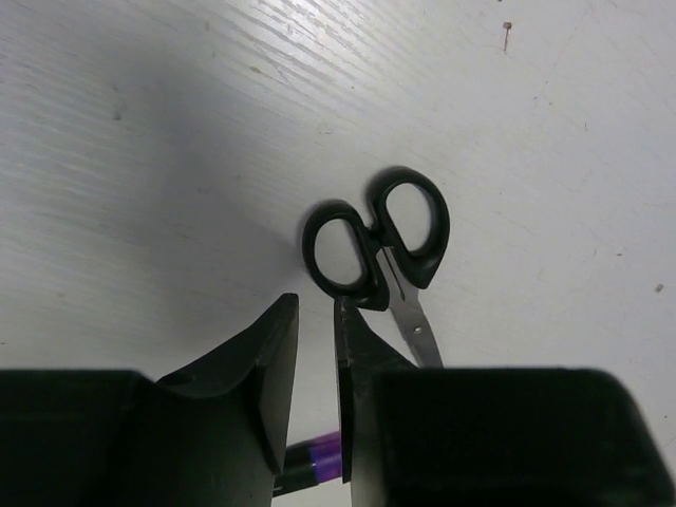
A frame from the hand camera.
### Determine whether pixel (179, 194) or the scissors @ (380, 238) is closer to the camera.
pixel (179, 194)

### Find the depth of pixel (392, 295). (Unit: cm)
~20 centimeters

### I need to know which of pixel (581, 112) and pixel (674, 210) is farther from the camera.
pixel (674, 210)

### Which object has the greater depth, pixel (458, 312) or pixel (152, 357)?
pixel (458, 312)

### From the camera, how far is pixel (645, 74) in cm?
~18 centimeters

